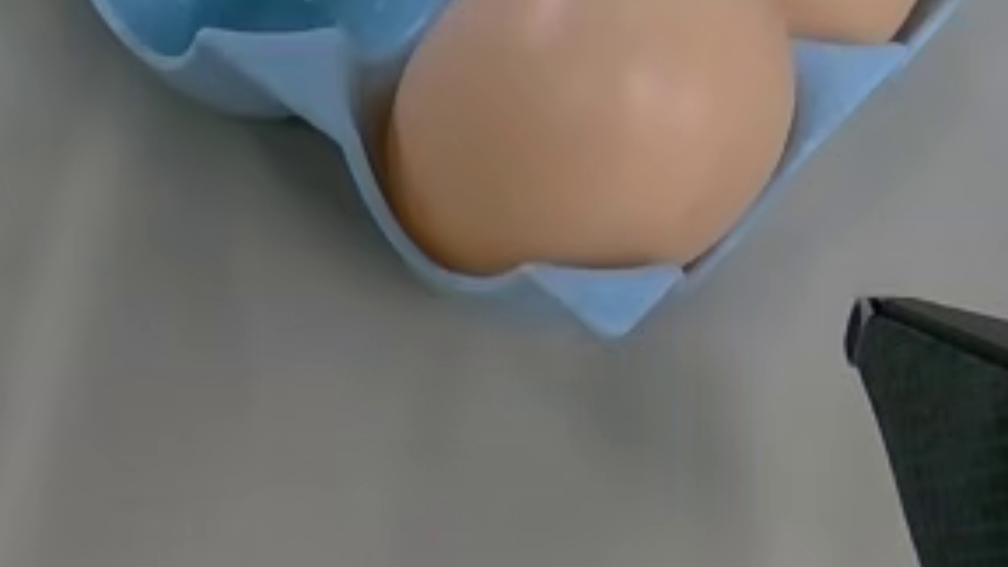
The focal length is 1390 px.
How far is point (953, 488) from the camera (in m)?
0.091
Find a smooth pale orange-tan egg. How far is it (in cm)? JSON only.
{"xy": [596, 103], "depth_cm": 15.2}
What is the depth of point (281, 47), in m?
0.158
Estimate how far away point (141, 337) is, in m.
0.177
